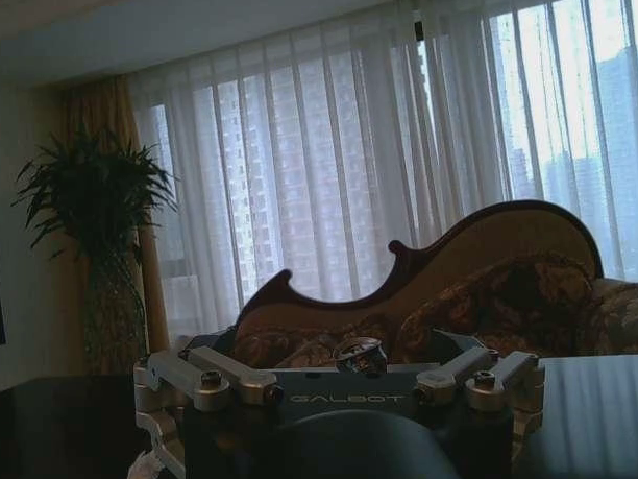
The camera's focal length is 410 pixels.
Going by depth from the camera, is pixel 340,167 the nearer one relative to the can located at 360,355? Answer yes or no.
no
